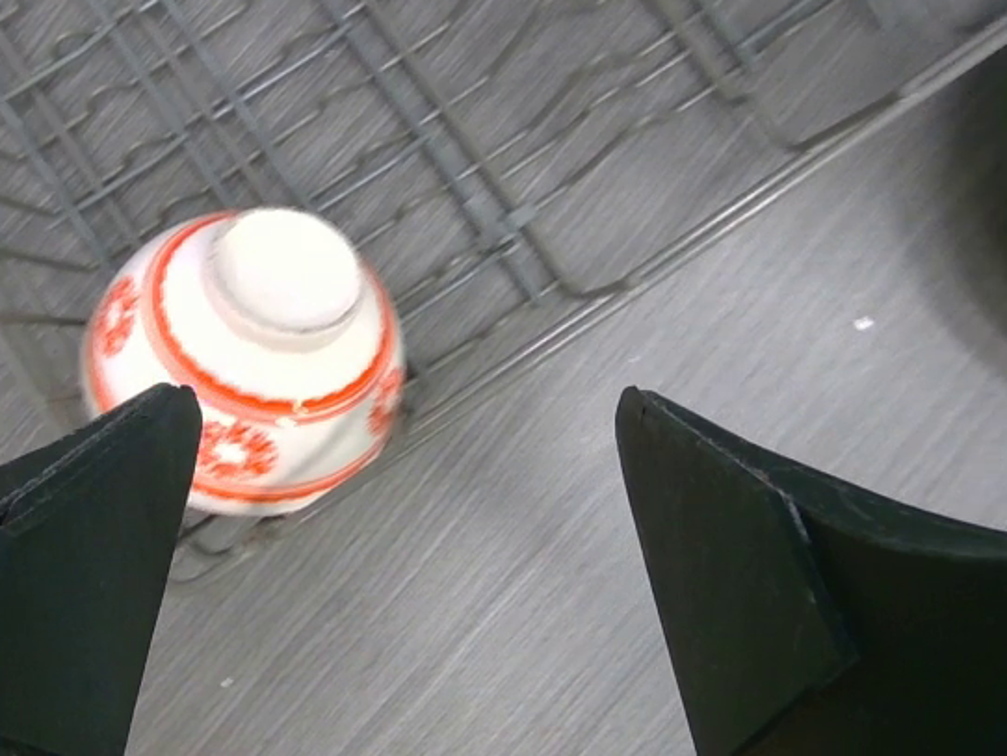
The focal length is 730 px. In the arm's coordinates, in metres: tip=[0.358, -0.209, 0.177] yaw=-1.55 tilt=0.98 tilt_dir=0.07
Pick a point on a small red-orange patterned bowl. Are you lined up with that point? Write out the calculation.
Small red-orange patterned bowl: pixel (257, 309)
Spot straight below the gripper: (433, 395)
Gap right in the picture ~ -0.047 m
Gap up in the picture ~ 0.026 m
Picture right, in the arm's axes = (cos(yaw), sin(yaw)) = (cos(-1.55), sin(-1.55)) = (0.021, -1.000)
Picture up, in the arm's axes = (-sin(yaw), cos(yaw)) = (1.000, 0.021)
Move = gap right * picture right + gap up * picture up = -0.047 * (0.021, -1.000) + 0.026 * (1.000, 0.021) = (0.025, 0.048) m
Goal = tip + move = (0.358, -0.209) + (0.025, 0.048) = (0.383, -0.161) m
Distance to move = sqrt(0.025**2 + 0.048**2) = 0.054 m
Lined up (within 0.02 m)? 0.054 >= 0.02, so no
